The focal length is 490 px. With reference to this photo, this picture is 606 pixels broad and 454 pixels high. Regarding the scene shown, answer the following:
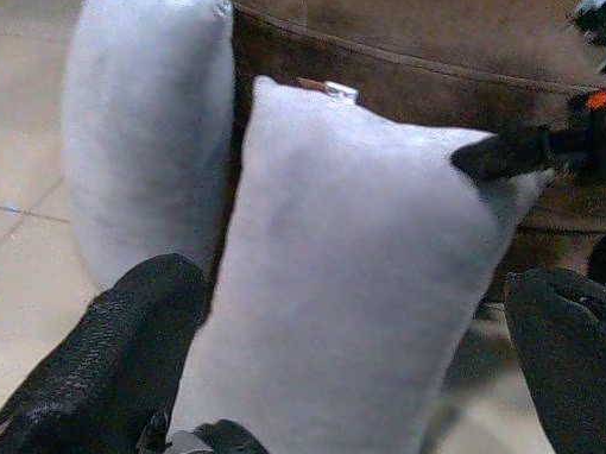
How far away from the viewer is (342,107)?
39.8 centimetres

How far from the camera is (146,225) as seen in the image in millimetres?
522

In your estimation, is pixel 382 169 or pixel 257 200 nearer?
pixel 382 169

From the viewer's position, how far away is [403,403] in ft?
1.333

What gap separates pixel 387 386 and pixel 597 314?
1.128 feet

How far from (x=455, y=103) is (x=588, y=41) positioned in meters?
0.126

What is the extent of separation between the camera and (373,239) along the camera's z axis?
363mm

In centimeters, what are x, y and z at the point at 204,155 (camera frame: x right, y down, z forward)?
(-9.7, -7.1, 48.6)

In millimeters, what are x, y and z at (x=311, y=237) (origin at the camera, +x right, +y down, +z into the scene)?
(8, 8, 383)

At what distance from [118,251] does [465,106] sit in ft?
1.299

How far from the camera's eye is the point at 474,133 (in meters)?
0.368

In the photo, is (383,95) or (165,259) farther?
(383,95)

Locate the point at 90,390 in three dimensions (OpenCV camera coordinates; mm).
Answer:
(-27, 21, 61)

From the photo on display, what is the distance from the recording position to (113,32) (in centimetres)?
45.3

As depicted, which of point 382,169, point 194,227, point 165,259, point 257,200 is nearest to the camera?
point 165,259

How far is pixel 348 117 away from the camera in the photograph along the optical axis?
387 millimetres

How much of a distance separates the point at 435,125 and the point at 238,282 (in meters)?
0.225

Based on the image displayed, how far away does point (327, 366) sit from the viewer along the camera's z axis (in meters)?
0.396

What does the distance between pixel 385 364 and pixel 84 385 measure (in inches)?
13.97

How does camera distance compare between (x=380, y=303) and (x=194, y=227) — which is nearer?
(x=380, y=303)

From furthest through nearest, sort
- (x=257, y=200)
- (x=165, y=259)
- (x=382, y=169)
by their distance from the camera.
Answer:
1. (x=257, y=200)
2. (x=382, y=169)
3. (x=165, y=259)

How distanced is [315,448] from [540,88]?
1.154ft

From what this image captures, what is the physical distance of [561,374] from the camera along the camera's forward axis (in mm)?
80
